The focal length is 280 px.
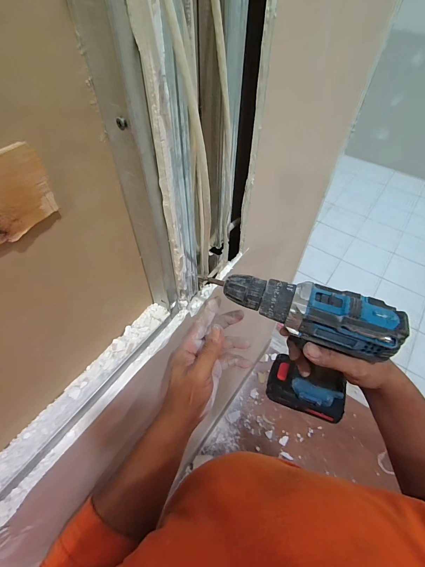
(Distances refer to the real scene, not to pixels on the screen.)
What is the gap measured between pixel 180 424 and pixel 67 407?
12.5 centimetres

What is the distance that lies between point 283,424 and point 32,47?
159.7 cm

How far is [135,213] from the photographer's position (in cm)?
25.5

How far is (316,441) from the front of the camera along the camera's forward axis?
138.0 cm

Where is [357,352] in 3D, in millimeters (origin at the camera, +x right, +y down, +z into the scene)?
(156, 75, 299)

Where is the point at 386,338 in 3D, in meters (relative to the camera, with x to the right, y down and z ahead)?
(0.171, 0.054, 0.273)

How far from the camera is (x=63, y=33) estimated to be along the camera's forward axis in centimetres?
15.4

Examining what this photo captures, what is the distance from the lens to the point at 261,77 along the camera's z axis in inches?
10.86

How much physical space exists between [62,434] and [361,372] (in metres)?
0.330

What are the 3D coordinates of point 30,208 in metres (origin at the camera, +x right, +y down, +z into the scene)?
(-0.117, -0.048, 0.178)

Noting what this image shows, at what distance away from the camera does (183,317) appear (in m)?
0.387

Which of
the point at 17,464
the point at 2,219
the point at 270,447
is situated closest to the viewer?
the point at 2,219

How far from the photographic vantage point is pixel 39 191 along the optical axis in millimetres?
179

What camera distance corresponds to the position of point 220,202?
13.57 inches

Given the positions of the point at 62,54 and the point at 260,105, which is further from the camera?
the point at 260,105

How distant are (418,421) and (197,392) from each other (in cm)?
26.7

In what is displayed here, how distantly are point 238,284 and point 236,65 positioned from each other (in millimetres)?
208

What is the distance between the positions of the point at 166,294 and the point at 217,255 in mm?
118

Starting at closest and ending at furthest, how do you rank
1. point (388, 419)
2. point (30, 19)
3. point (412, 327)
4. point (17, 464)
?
1. point (30, 19)
2. point (17, 464)
3. point (388, 419)
4. point (412, 327)

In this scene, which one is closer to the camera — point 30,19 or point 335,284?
point 30,19

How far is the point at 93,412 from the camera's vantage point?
313 millimetres

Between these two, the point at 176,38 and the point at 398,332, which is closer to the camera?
the point at 176,38

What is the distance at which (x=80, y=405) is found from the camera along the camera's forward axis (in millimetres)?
300
